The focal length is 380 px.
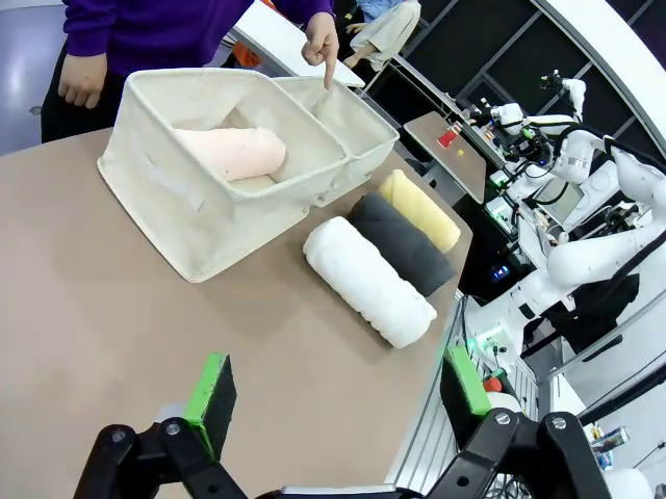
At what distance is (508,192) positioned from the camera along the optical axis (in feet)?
6.200

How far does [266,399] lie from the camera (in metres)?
0.375

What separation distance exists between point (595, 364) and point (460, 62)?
3.630m

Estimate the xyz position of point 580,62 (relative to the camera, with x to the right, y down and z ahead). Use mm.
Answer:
(2814, -2187, 3232)

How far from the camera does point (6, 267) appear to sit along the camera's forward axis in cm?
27.0

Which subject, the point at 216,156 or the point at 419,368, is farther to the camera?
the point at 419,368

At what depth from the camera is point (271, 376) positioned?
39.6 cm

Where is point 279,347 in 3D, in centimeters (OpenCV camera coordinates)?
(-6.1, 10.7, 42.8)

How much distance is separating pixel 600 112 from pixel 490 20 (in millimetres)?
1690

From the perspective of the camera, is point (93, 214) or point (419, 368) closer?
point (93, 214)

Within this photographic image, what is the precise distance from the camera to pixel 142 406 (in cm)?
29.0

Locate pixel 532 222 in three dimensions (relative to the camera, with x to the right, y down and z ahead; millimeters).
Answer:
(1402, -228, 2392)

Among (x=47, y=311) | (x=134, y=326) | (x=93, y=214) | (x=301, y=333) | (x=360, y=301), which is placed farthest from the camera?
(x=360, y=301)

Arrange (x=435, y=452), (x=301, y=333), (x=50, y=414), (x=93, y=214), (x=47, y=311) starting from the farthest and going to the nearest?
(x=435, y=452) > (x=301, y=333) > (x=93, y=214) > (x=47, y=311) > (x=50, y=414)

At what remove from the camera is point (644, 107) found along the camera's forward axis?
2856 mm

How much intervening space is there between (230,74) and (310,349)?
16.01 inches

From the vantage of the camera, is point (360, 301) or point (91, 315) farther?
point (360, 301)

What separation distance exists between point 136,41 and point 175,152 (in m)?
0.388

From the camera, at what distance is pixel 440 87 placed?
4.242 metres

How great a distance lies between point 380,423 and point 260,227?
288 mm

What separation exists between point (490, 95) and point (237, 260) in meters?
4.454

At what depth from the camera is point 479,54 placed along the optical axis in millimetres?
3855

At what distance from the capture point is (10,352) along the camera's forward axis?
0.234m
